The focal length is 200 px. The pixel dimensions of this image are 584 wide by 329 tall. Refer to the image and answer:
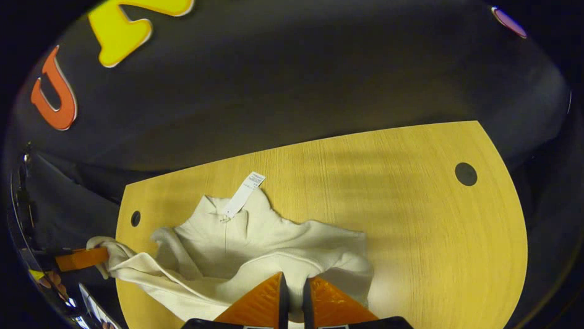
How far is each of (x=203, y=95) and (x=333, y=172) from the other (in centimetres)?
29.5

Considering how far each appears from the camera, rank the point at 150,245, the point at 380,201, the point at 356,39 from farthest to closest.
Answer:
the point at 150,245 → the point at 380,201 → the point at 356,39

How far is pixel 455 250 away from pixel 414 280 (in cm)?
10.1

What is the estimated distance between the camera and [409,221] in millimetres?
292

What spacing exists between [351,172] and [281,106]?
0.196 meters

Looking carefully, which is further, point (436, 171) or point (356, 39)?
point (436, 171)

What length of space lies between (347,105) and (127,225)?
2.514 ft

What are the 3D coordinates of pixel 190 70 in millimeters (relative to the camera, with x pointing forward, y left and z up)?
(246, 156, 169)

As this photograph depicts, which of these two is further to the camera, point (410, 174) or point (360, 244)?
point (410, 174)

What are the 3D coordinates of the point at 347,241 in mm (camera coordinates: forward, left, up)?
(292, -92, -142)

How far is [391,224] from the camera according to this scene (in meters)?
0.300

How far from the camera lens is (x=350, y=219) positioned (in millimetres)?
326

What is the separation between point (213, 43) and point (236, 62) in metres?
0.050

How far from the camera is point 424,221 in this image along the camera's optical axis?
283 mm

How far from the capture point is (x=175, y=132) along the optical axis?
1.246 ft

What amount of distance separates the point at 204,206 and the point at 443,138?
1.928 ft

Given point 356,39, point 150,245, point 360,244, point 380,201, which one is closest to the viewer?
point 356,39

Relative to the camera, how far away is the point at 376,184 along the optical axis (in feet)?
1.151

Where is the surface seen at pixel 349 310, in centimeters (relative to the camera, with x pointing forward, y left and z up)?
(7.4, -3.1, -8.5)

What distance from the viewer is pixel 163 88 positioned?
0.268 meters

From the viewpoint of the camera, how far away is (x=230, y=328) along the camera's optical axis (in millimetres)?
54

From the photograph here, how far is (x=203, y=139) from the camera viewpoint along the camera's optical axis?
0.414 meters
